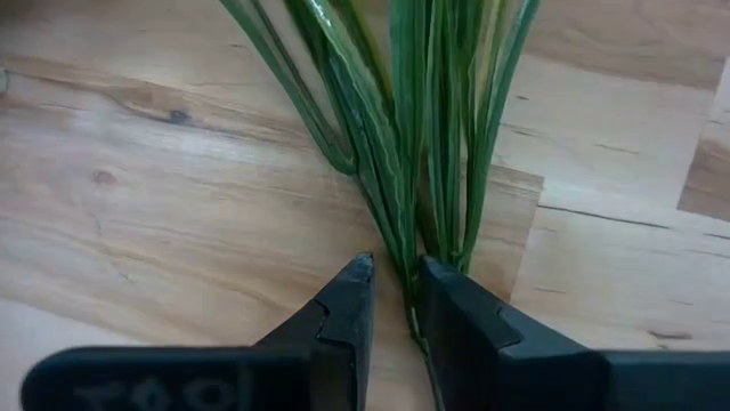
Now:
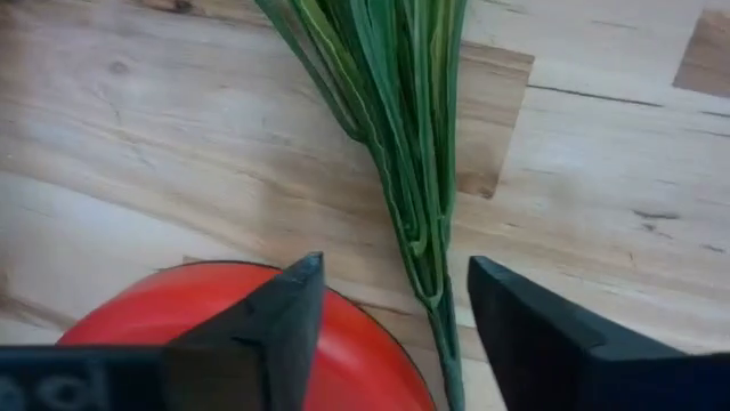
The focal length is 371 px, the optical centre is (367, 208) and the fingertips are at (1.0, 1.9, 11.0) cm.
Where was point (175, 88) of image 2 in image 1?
[165, 199]
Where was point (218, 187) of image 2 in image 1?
[205, 305]
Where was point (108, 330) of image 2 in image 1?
out of view
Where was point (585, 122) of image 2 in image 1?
[596, 243]
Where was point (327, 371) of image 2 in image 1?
out of view
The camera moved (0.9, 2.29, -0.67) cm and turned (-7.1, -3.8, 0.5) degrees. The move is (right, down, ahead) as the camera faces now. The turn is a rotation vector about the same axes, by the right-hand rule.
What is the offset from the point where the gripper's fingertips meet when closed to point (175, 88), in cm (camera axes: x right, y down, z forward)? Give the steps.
In image 1: (165, 199)
Lens distortion: small
Corrected for the turn = (165, 199) rotated by (7.1, 3.8, -0.5) degrees = (194, 155)
Shift in y = 155 - 88 = 67 px
Pixels from centre = 155 - 208 = -53 px
Depth = (focal length * move down - pixels from centre * move ahead) / shift = (371 * 2.29 - (-53) * (-0.67)) / 67 = (849.59 - 35.51) / 67 = 814.08 / 67 = 12.2 cm
Right of the camera ~ -6.5 cm
Down from the camera ~ -4.0 cm
From the fingertips = (right, down, depth) - fingertips = (-6.5, -4.0, 12.2) - (1.0, 1.9, 11.0) = (-7.5, -5.9, 1.2) cm
Between the fingers? no
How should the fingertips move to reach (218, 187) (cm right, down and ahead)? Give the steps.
In image 1: (205, 305)
Lens distortion: small
Corrected for the turn = (205, 305) rotated by (7.1, 3.8, -0.5) degrees = (238, 257)
Shift in y = 257 - 187 = 70 px
Pixels from centre = 257 - 208 = 49 px
Depth = (focal length * move down - pixels from centre * move ahead) / shift = (371 * 2.29 - 49 * (-0.67)) / 70 = (849.59 - (-32.83)) / 70 = 882.42 / 70 = 12.6 cm
Right of the camera = (x - centre x) * depth / focal length = (218 - 367) * 12.6 / 371 = -5.1 cm
Down from the camera = (y - centre y) * depth / focal length = (187 - 208) * 12.6 / 371 = -0.7 cm
From the fingertips = (right, down, depth) - fingertips = (-5.1, -0.7, 12.6) - (1.0, 1.9, 11.0) = (-6.1, -2.6, 1.6) cm
Between the fingers? no
